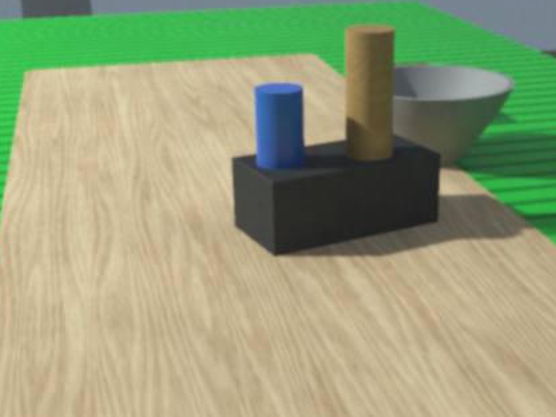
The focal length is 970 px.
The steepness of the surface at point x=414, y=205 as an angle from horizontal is 90 degrees.
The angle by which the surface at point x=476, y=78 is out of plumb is 24 degrees.
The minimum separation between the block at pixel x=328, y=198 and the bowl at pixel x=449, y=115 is 3 centimeters.
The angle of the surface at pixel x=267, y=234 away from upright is 0 degrees.
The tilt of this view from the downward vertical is 70 degrees.
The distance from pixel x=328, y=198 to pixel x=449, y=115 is 12 centimeters.
